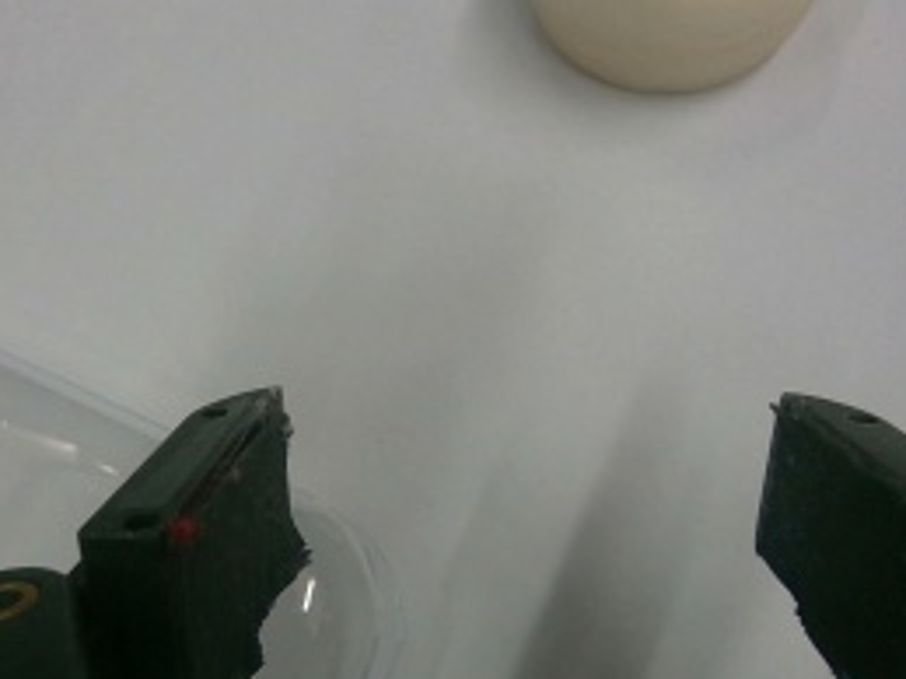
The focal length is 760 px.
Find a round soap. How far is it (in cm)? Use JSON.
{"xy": [655, 43], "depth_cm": 15.5}
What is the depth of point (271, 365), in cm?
16.2
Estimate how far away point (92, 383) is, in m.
0.164
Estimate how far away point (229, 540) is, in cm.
8.0
